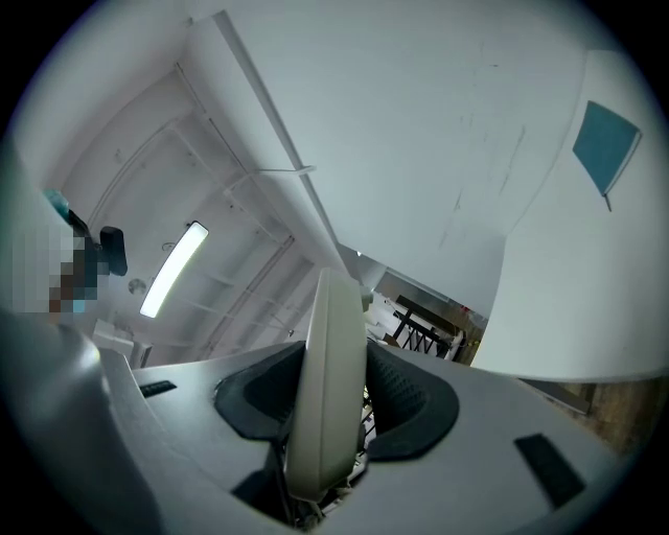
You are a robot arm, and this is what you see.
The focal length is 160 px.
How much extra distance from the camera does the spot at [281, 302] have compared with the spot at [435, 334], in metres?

1.4m

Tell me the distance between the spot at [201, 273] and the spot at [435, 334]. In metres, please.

4.2m

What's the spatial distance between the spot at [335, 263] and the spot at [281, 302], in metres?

2.0m

